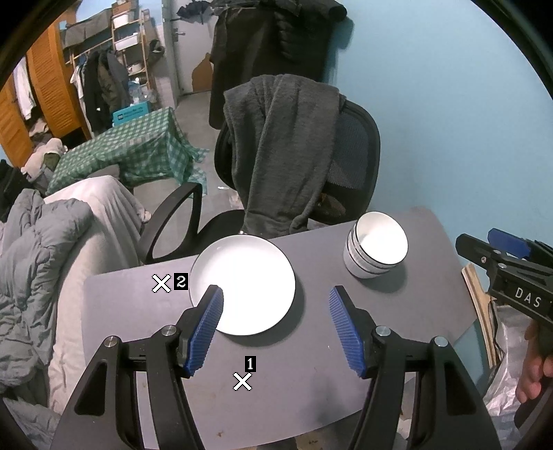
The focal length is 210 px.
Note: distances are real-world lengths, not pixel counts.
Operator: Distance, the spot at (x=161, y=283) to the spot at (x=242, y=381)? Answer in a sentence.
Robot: Going straight from the spot at (x=161, y=283) to the spot at (x=242, y=381) covers 228 millimeters.
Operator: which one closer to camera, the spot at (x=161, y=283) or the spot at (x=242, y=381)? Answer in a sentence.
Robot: Between the spot at (x=161, y=283) and the spot at (x=242, y=381), the one more in the foreground is the spot at (x=242, y=381).
